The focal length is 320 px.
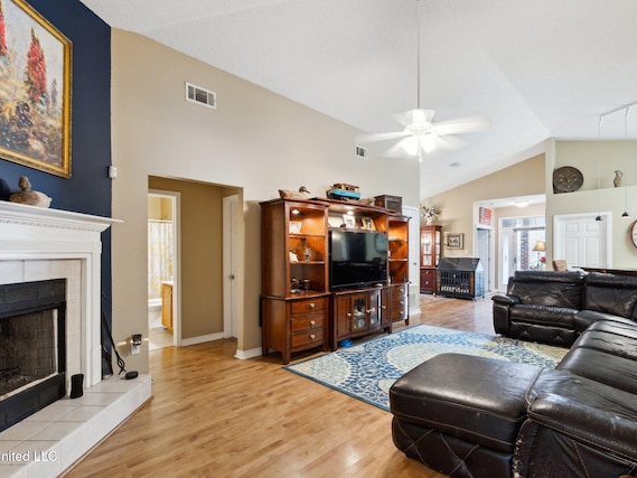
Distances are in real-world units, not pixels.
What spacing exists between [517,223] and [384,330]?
7.47 meters

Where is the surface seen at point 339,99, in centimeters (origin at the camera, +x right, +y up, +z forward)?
(29, 192, 436)

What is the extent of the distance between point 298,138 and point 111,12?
2338 millimetres

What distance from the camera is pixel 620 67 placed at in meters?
3.98

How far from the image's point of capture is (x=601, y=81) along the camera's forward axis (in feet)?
14.3

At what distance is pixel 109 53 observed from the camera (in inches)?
111

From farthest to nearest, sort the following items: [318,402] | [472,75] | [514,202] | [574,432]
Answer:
[514,202] > [472,75] > [318,402] > [574,432]

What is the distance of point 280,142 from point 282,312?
219 cm

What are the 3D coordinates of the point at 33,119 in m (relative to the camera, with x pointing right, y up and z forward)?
(-1.92, 0.81, 2.13)

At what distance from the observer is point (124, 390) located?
7.98ft

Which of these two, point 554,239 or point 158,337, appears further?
point 554,239

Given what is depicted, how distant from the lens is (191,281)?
4.38m

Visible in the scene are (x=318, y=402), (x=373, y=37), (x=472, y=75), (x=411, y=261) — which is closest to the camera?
(x=318, y=402)

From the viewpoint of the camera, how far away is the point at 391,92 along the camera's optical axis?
4.31 metres

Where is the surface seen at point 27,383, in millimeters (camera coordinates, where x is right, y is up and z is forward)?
(-1916, -950, 2085)

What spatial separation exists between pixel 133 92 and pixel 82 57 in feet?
1.51

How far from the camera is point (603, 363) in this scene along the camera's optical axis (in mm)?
2319

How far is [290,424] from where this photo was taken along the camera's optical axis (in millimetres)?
2370

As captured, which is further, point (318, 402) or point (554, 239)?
point (554, 239)

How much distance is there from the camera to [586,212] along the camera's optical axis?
687cm

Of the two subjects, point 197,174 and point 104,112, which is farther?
point 197,174

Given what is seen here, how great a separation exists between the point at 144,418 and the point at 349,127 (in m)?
4.59

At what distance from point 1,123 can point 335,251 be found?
10.6 ft
